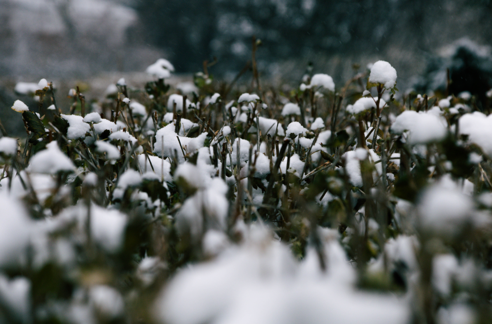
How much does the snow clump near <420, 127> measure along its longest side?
6.0 cm
